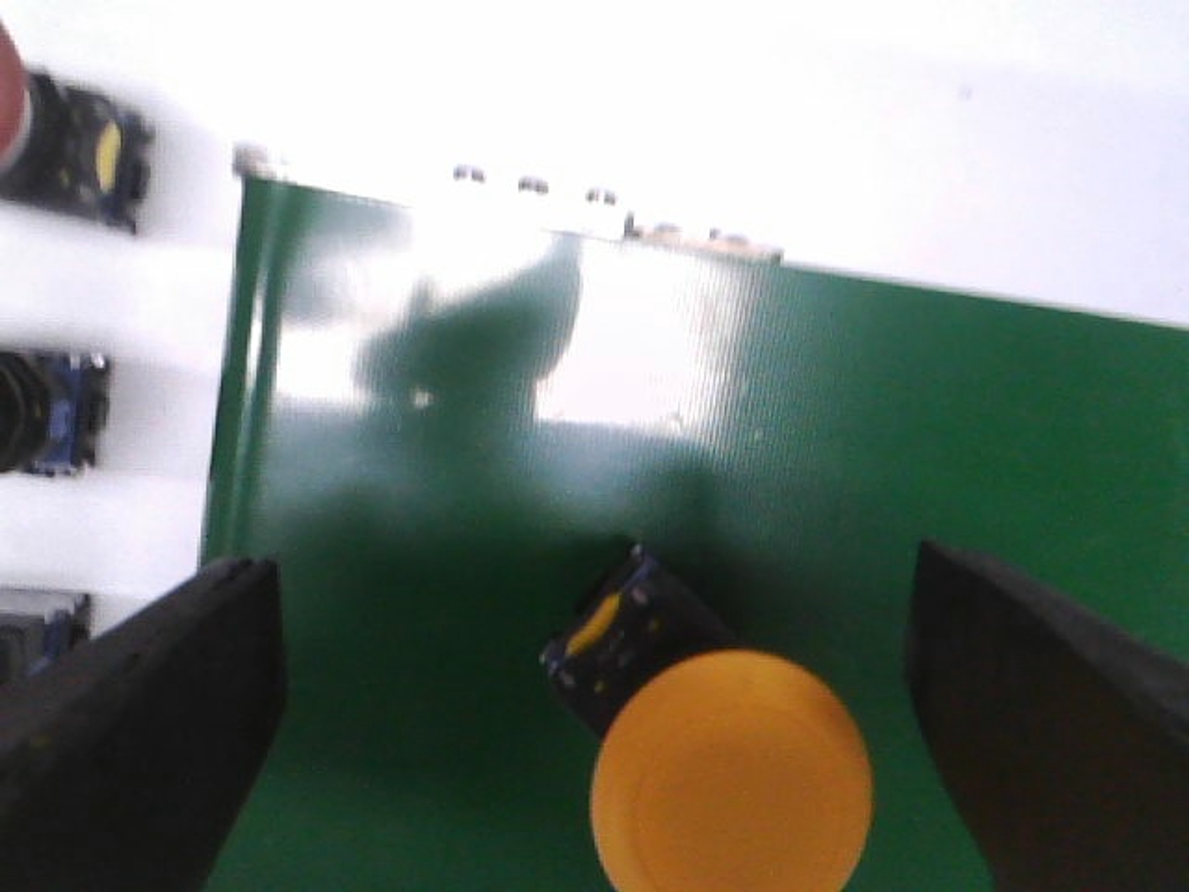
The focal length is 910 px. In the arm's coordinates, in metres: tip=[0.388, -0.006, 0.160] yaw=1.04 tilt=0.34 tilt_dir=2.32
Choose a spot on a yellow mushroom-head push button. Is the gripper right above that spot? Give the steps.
Yellow mushroom-head push button: pixel (725, 770)
Where the gripper would land: (547, 553)
Gap right in the image ~ 0.014 m
Gap up in the image ~ -0.009 m
Image right, in the arm's axes = (cos(yaw), sin(yaw)) = (cos(1.04), sin(1.04)) = (0.506, 0.862)
Image up, in the arm's axes = (-sin(yaw), cos(yaw)) = (-0.862, 0.506)
Move = gap right * image right + gap up * image up = 0.014 * (0.506, 0.862) + (-0.009) * (-0.862, 0.506) = (0.015, 0.008) m
Target = tip + move = (0.388, -0.006) + (0.015, 0.008) = (0.403, 0.002) m
Length of the move = sqrt(0.015**2 + 0.008**2) = 0.017 m
Lined up (within 0.02 m)? 0.017 < 0.02, so yes
